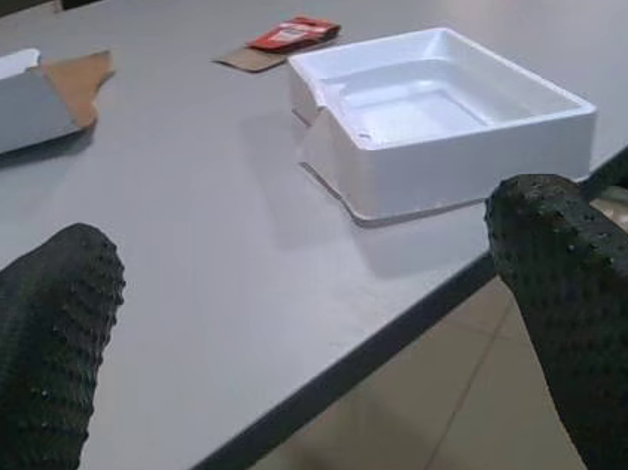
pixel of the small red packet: (292, 33)
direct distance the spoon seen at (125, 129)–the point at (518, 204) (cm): Spoon not visible
